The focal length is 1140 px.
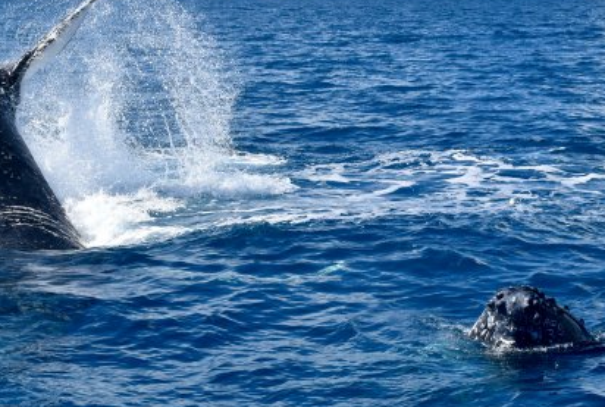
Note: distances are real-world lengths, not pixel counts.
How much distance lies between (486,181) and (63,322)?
1375 cm

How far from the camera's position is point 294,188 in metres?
26.8

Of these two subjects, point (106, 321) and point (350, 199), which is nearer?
point (106, 321)

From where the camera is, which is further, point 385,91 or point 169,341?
point 385,91

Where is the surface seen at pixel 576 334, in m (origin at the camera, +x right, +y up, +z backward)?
(3.69, -1.76, -15.58)

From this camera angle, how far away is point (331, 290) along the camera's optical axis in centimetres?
1877

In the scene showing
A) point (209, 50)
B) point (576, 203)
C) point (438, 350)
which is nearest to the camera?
point (438, 350)

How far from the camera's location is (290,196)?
2591 cm

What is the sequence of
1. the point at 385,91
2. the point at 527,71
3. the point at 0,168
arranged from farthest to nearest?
the point at 527,71, the point at 385,91, the point at 0,168

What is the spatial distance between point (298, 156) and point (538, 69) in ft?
101

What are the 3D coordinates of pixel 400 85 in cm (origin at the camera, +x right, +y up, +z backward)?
(439, 528, -5135)

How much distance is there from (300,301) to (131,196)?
8.74m

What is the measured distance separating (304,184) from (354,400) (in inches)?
546

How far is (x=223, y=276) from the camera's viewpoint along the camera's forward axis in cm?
1942

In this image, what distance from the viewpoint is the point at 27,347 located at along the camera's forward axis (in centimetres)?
1565

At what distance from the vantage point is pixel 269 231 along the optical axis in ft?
73.5

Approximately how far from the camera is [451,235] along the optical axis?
22096 millimetres

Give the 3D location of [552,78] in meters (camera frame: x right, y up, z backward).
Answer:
(11.84, 5.91, -54.26)

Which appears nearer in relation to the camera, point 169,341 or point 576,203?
point 169,341

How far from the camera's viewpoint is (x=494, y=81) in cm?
5318

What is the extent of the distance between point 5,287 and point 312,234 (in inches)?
258

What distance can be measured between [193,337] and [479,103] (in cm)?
2944

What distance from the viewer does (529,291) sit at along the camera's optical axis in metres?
15.3
